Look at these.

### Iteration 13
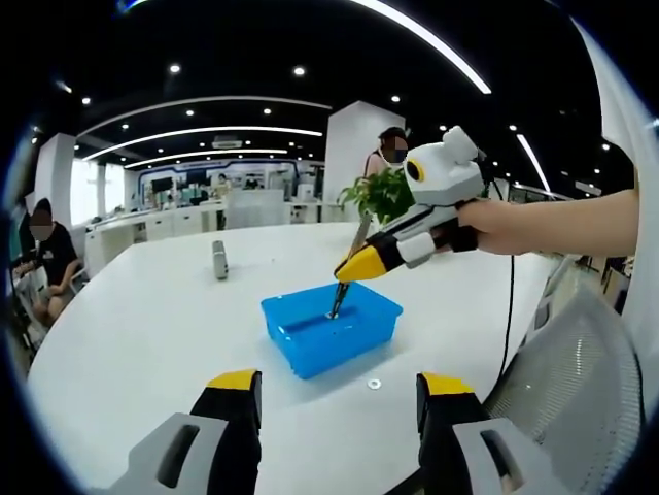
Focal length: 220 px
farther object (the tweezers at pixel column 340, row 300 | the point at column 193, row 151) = the point at column 193, row 151
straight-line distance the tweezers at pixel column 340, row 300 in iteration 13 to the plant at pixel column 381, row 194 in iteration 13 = 23.4 inches

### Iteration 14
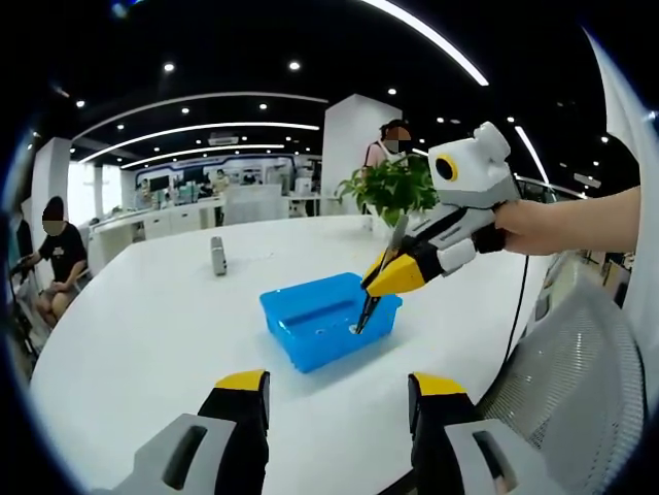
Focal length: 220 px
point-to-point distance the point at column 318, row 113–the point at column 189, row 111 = 108.5 inches
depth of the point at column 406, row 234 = 8.4 inches
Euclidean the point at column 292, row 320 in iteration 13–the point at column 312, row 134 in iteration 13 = 202.7 inches
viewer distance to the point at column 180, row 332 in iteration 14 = 10.2 inches
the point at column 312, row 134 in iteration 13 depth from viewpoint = 170.7 inches
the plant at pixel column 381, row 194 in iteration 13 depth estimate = 28.7 inches
